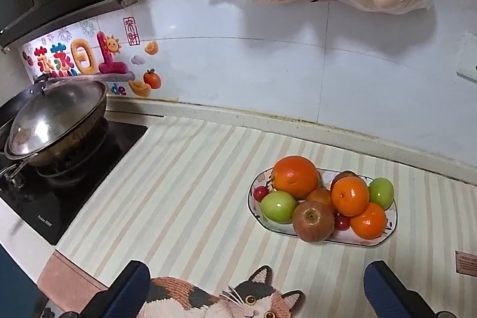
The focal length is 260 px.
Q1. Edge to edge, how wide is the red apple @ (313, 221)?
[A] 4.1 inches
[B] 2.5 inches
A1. [B] 2.5 inches

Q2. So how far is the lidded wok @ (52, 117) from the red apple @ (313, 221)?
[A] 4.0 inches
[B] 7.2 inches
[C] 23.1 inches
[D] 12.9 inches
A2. [C] 23.1 inches

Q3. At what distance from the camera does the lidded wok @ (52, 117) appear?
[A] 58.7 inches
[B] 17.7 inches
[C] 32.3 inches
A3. [B] 17.7 inches

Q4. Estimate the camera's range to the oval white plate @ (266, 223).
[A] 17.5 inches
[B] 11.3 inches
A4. [A] 17.5 inches

